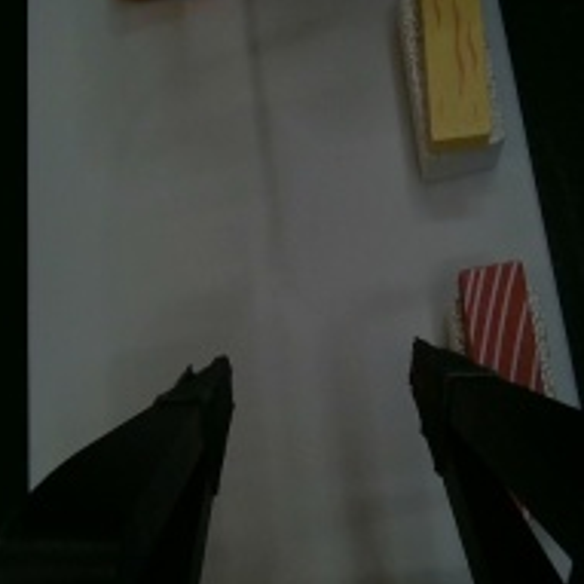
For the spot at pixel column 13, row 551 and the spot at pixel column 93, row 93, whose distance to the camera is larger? The spot at pixel column 93, row 93
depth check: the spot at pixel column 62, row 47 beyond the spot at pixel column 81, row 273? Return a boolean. True
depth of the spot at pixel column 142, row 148 29.4 cm
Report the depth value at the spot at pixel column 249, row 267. 26.1 cm
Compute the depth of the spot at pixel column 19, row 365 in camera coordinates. 27.4 cm
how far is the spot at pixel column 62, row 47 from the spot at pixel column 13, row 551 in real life 32.2 cm
